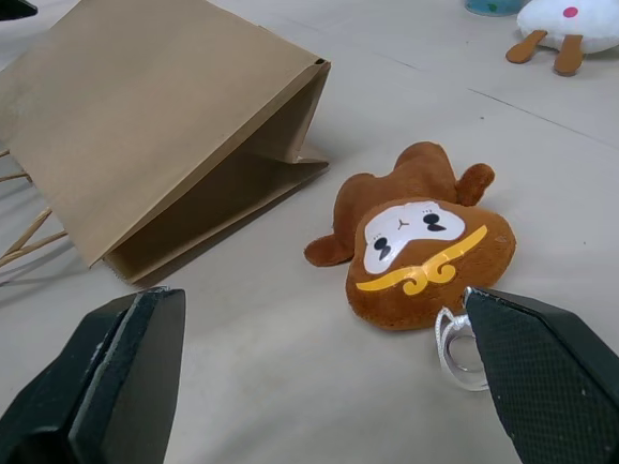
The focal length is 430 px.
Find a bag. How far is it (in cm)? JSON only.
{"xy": [155, 117], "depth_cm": 21.6}
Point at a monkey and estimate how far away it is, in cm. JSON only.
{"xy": [412, 240], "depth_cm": 16.6}
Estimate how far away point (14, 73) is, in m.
0.282
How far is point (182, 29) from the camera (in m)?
0.241
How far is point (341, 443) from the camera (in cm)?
14.7
